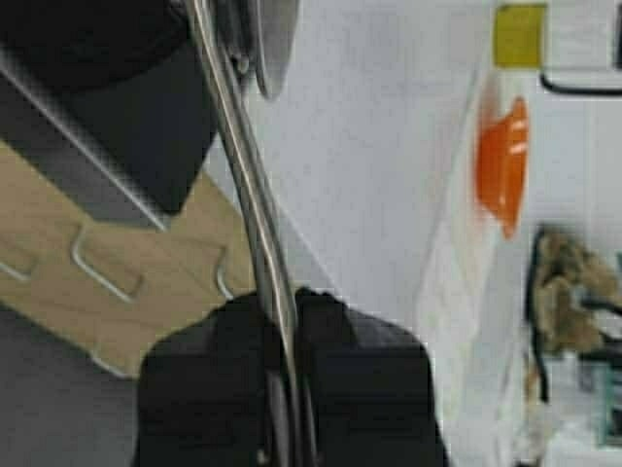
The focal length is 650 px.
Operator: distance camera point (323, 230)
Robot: 0.454 metres
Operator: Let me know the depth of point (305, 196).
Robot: 0.424 metres
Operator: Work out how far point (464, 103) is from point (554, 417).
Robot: 0.936 metres
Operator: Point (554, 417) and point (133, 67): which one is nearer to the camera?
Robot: Point (133, 67)
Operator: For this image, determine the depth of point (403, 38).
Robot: 0.549 metres
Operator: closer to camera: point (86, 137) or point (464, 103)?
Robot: Point (86, 137)
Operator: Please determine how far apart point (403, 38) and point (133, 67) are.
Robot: 0.348 metres
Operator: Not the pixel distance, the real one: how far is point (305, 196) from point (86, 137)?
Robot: 0.198 metres
